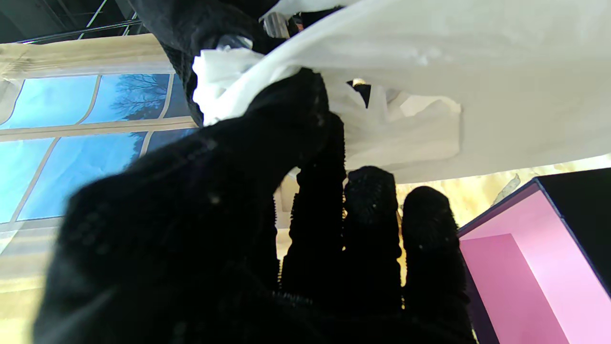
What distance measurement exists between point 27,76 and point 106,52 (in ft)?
0.83

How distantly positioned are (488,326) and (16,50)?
1563 millimetres

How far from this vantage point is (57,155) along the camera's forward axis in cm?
62.8

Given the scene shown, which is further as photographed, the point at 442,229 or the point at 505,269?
the point at 505,269

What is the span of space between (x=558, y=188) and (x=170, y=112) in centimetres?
83.4

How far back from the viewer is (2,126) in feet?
2.30

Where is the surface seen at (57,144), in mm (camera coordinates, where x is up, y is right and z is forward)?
(80, -622, 652)

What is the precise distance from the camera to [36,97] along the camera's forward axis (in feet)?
2.59

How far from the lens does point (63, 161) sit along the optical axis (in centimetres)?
61.7

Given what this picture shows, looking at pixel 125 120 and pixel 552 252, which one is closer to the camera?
pixel 552 252

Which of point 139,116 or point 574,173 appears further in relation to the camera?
point 139,116

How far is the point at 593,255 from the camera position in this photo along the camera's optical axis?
12.1 cm

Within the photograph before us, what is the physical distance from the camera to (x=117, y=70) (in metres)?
0.88

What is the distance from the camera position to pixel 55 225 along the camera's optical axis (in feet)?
1.67

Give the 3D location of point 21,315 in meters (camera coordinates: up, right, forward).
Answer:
(-0.222, -0.452, 0.407)

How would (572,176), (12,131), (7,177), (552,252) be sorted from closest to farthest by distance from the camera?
(572,176)
(552,252)
(7,177)
(12,131)

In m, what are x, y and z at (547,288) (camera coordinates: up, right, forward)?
(-0.099, 0.215, 0.226)

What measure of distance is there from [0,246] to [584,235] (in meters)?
0.79

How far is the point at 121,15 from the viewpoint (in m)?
3.45

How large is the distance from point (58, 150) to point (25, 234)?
0.790 feet

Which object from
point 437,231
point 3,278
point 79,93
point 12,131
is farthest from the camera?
point 79,93

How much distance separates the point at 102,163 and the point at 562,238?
31.54 inches

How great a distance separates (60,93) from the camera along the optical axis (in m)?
0.80
